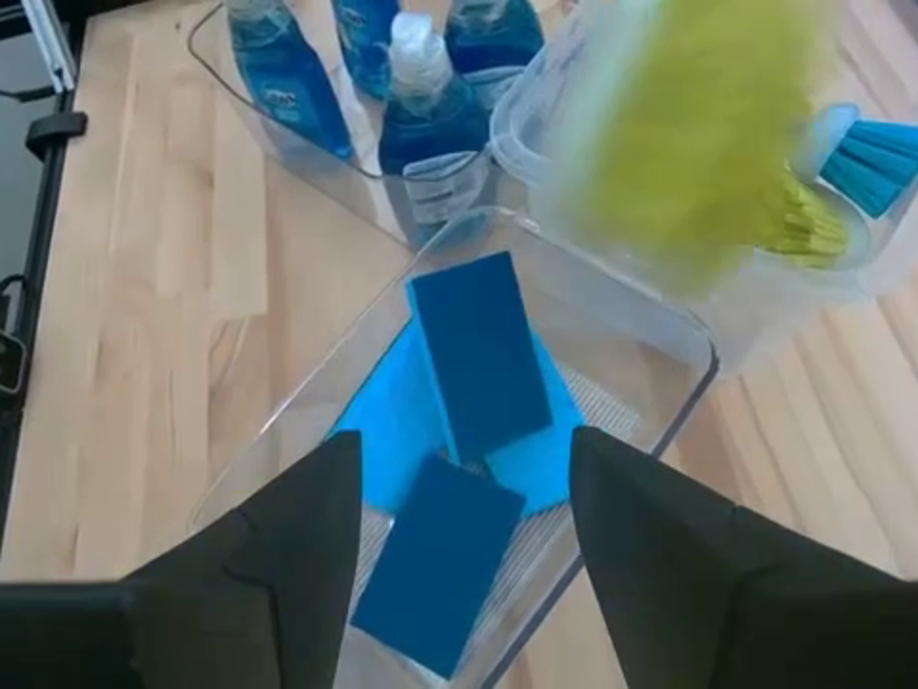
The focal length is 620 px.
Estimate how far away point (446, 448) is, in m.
0.370
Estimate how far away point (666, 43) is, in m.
0.232
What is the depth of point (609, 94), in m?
0.252
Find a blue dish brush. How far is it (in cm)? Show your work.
Location: (869, 155)
Edge pixels: (815, 123), (914, 177)
Span in pixels = √((914 - 815)² + (177 - 123)²) = 113 px
Actual span ≈ 4.2 cm
Distance from the camera = focal length · actual span / span in pixels = 620 · 4.2 / 113 = 23.0 cm
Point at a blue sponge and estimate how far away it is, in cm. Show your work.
Location: (458, 519)
Edge pixels: (399, 650), (479, 476)
Span in pixels = √((479 - 399)² + (650 - 476)²) = 192 px
Actual span ≈ 10.2 cm
Distance from the camera = focal length · actual span / span in pixels = 620 · 10.2 / 192 = 32.9 cm
